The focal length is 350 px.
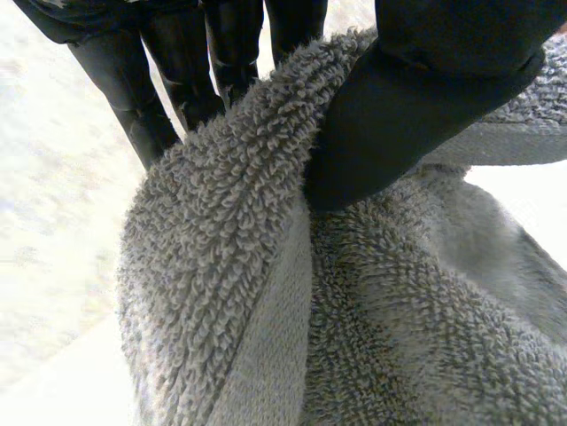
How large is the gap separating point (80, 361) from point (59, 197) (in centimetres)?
26.3

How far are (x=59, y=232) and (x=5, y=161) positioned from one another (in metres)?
0.127

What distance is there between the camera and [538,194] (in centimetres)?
50.7

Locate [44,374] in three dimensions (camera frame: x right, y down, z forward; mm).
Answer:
(-384, 255, 552)

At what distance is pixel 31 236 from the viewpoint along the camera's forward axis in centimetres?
54.2

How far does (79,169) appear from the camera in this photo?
0.558 meters

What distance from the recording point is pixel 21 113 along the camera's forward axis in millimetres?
513

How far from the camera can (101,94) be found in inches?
21.90

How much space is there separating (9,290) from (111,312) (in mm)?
154

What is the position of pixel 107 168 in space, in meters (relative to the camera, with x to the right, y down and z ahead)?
(-0.295, -0.080, 0.577)

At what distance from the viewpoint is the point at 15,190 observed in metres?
0.524

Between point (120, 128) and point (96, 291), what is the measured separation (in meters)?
0.283

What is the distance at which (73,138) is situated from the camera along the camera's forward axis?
54.8 cm

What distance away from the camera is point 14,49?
19.62 inches

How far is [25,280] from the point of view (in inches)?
21.57

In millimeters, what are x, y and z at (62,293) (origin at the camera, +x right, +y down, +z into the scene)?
(-370, 129, 575)

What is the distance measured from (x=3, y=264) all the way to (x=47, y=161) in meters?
0.171

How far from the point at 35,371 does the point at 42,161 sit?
0.345 metres
